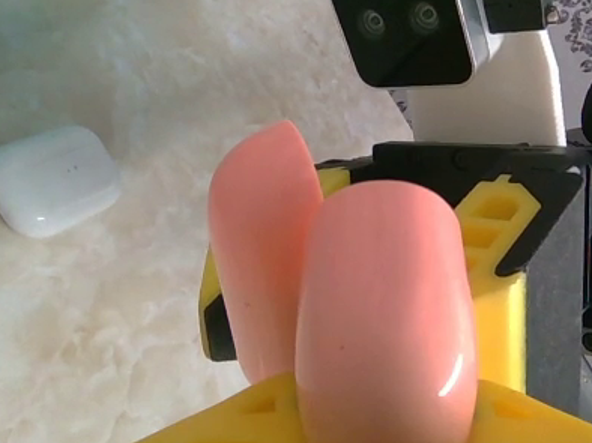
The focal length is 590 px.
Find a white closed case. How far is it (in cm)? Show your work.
Pixel: (50, 179)
Edges: (29, 137), (73, 225)
Apparent size = sqrt((73 - 29)^2 + (225 - 137)^2) = 98 px
Real size: about 4.4 cm
Depth = focal length * real size / apparent size = 590 * 4.4 / 98 = 26.5 cm
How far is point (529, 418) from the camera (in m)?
0.07
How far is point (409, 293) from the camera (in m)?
0.06
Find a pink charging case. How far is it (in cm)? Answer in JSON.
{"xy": [380, 328], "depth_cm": 6.2}
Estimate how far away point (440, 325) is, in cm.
6.4
